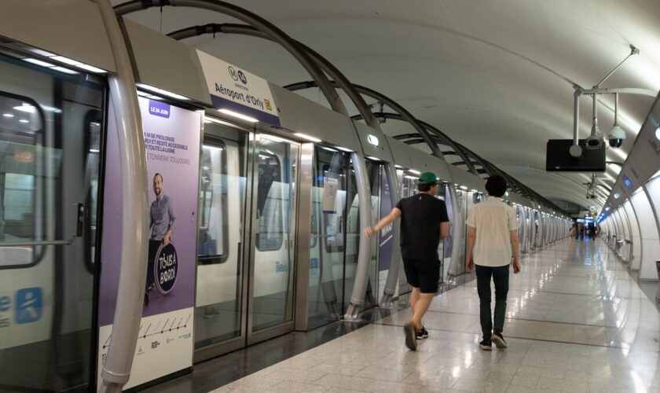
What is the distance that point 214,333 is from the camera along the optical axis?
596 cm

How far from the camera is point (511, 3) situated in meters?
7.50

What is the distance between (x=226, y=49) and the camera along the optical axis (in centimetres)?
1055

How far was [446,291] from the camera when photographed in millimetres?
12234

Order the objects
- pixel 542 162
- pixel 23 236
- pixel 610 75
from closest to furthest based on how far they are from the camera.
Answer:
pixel 23 236
pixel 610 75
pixel 542 162

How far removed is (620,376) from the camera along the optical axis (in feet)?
17.6

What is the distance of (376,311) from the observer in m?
9.15

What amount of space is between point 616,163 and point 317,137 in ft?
49.1

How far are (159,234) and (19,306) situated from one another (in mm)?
1222

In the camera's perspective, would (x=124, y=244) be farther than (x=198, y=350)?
No

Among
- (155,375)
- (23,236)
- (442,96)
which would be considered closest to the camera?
(23,236)

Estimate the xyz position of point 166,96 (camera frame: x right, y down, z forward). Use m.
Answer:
(-1.30, -0.80, 4.73)

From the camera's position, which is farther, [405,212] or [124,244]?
[405,212]

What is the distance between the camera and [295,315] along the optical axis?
24.4 ft

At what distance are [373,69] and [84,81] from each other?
8.96 m

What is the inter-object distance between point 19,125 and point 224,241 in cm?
265

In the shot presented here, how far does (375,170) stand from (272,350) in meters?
4.33

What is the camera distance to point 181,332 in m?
5.10

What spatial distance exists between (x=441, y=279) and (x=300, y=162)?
26.0 ft

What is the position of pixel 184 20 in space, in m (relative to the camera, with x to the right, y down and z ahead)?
(-2.28, -2.74, 9.30)

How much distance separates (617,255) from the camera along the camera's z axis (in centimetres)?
3028

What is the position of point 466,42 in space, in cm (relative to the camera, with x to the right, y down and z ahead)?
(228, -257, 995)

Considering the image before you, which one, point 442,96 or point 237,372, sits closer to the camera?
point 237,372
